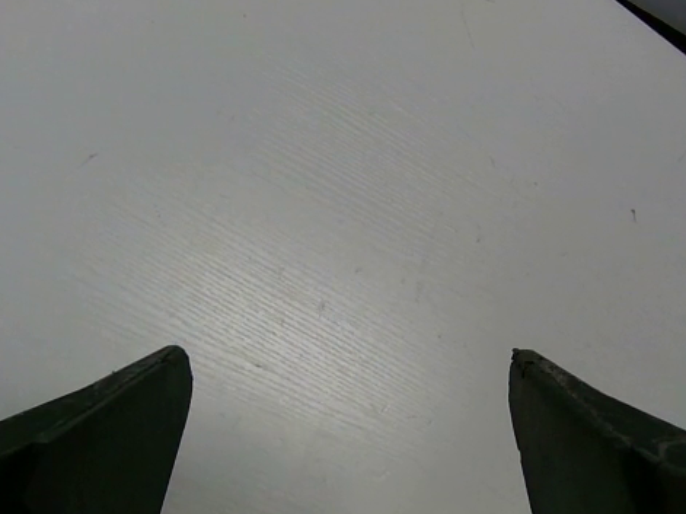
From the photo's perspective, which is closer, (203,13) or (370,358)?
(370,358)

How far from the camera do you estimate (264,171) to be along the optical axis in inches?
13.89

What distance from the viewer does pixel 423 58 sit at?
1.333 ft

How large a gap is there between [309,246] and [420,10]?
0.643 ft

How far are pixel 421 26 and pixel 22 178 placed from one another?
0.275 m

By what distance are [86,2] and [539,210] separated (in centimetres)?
31.7

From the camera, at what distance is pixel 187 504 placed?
0.295 meters

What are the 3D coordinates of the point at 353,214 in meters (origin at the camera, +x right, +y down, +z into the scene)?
(0.007, -0.026, 0.363)

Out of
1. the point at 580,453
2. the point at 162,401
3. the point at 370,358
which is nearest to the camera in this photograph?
the point at 580,453

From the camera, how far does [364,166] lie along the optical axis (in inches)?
14.69

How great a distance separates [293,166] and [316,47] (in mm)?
86

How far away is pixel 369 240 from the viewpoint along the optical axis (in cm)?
36.2

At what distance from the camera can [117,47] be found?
0.345 metres

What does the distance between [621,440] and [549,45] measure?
426 mm

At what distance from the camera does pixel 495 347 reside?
370 millimetres

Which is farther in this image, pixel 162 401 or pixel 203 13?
pixel 203 13

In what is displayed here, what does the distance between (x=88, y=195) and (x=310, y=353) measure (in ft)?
0.494

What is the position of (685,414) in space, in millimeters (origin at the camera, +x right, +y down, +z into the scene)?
(254, 116, 403)

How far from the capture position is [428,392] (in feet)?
1.145

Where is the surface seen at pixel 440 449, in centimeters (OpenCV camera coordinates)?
(6.0, 11.8, 34.2)

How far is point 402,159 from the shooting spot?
383 mm

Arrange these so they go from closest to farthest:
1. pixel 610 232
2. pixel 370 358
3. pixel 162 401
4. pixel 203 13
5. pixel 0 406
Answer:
pixel 162 401
pixel 0 406
pixel 370 358
pixel 203 13
pixel 610 232

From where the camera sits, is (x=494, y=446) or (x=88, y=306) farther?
(x=494, y=446)
